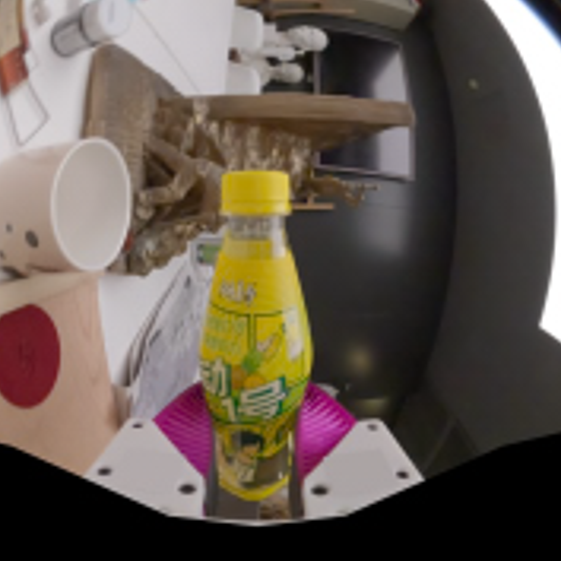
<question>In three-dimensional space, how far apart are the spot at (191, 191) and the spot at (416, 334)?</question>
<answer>Around 2.93 m, point to point.</answer>
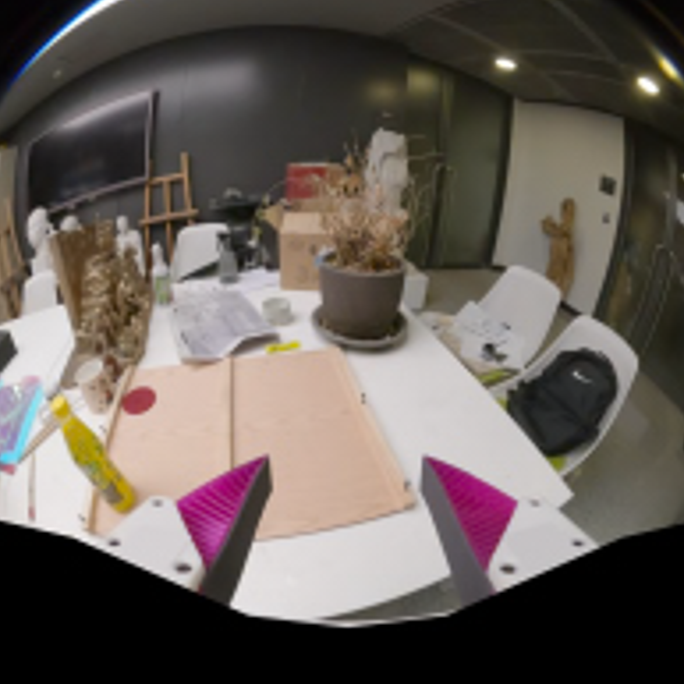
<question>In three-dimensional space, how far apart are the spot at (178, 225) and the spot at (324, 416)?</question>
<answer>Around 2.44 m, point to point.</answer>
